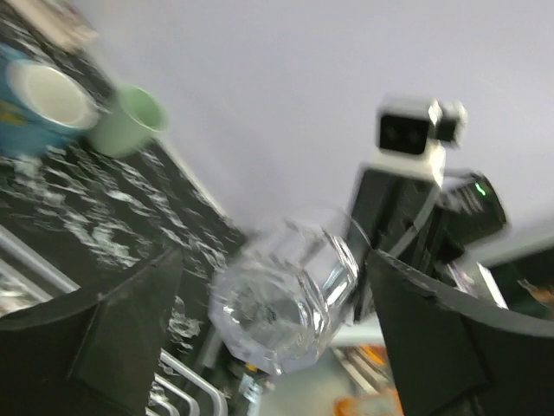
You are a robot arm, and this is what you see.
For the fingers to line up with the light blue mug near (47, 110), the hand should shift 25.9 cm to the left.
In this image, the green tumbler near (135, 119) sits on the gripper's left.
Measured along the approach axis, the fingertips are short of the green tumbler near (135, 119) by 32.7 cm.
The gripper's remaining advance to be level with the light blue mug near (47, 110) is 24.5 cm.
